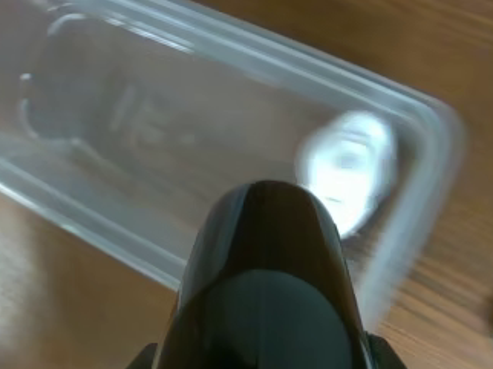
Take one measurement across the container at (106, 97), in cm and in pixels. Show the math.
True size ≈ 19.2 cm
Edge pixels: (113, 254), (210, 11)
Size in pixels = √((210 - 113)² + (254 - 11)²) = 262 px
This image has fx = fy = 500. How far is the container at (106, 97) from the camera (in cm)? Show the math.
Distance from the camera = focal length · true size / size in pixels = 500 · 19.2 / 262 = 36.6 cm
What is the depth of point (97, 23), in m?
0.382
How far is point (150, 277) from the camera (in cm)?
36.4
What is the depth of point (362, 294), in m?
0.321
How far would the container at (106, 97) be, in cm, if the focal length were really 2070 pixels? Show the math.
Distance from the camera = focal length · true size / size in pixels = 2070 · 19.2 / 262 = 151.7 cm
